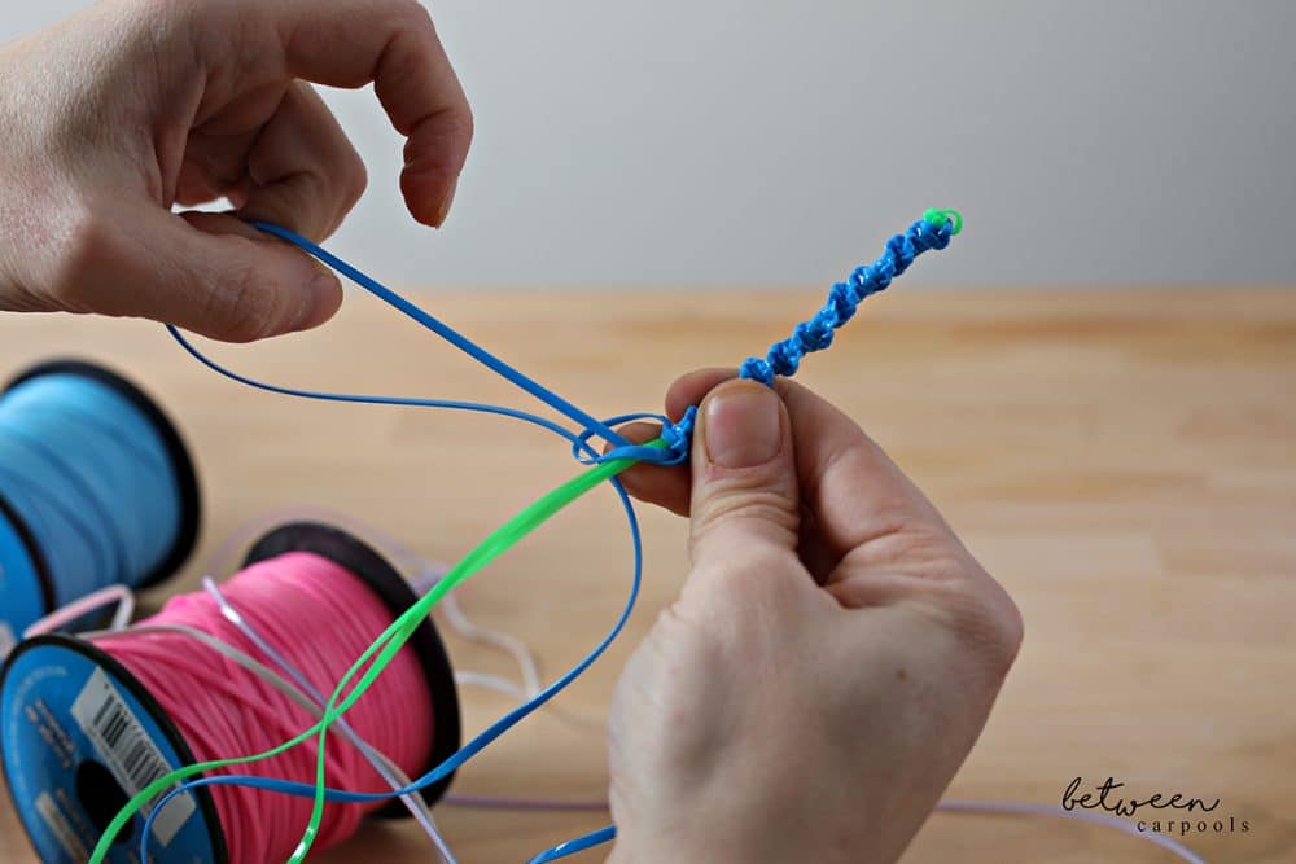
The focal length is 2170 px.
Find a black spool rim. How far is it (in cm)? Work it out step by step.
Location: (397, 605)
Opposite edges: (316, 522), (454, 776)
Size in the image = sqrt((454 - 316)^2 + (776 - 522)^2) = 289 px
Actual size: about 6.8 cm
Depth = focal length * actual size / size in the image = 2170 * 6.8 / 289 = 51.1 cm
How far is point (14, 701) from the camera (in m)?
0.50
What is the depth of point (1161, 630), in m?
0.57
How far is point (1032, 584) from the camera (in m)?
0.60
